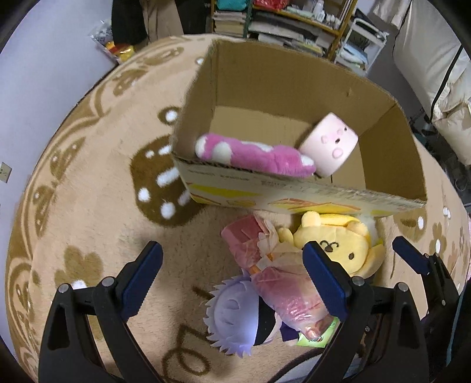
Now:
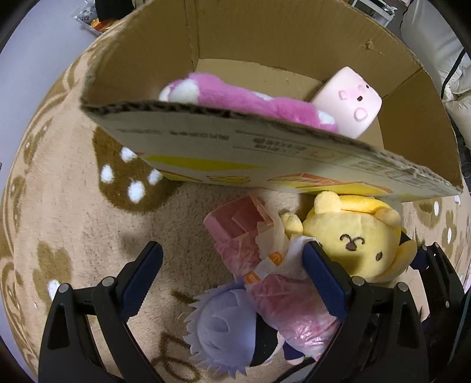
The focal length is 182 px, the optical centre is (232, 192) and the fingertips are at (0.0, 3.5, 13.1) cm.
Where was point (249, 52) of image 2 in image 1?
[255, 102]
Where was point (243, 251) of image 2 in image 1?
[249, 251]
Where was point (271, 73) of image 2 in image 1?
[272, 121]
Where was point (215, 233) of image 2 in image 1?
[229, 240]
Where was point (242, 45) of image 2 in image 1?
[250, 98]
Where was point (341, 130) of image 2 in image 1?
[322, 167]
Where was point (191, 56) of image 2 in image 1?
[211, 106]
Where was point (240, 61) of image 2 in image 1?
[247, 110]
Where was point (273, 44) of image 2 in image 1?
[273, 97]
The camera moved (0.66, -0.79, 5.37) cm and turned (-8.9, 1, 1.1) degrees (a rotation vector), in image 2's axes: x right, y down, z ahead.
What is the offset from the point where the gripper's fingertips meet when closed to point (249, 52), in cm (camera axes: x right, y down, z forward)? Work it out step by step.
Same point in image 1: (255, 102)
Lens distortion: too large to triangulate
Depth by eye ≈ 14.5 cm
Right of the camera ≈ 1.7 cm
Down from the camera ≈ -14.3 cm
Offset = (right, down, depth) - fingertips = (1.7, -14.3, 14.5) - (0.0, 3.5, 13.1) = (1.7, -17.8, 1.4) cm
Between the fingers? no
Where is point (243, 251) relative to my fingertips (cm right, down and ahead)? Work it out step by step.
Same point in image 1: (249, 251)
Lens distortion: small
Without the rotation = (249, 251) rotated by (8.9, -1, -1.1) degrees = (246, 221)
Disparity in y = 221 - 251 = -30 px
Pixels from centre = 221 - 192 = 29 px
Depth = (focal length × move down - pixels from centre × move ahead) / disparity = (182 × (-0.79) - 29 × 5.37) / (-30) = (-143.78 - 155.73) / (-30) = -299.51 / (-30) = 10.0 cm
Right of the camera ≈ 0.6 cm
Down from the camera ≈ 3.4 cm
Offset = (right, down, depth) - fingertips = (0.6, 3.4, 10.0) - (0.0, 3.5, 13.1) = (0.6, -0.1, -3.1) cm
Between the fingers? maybe
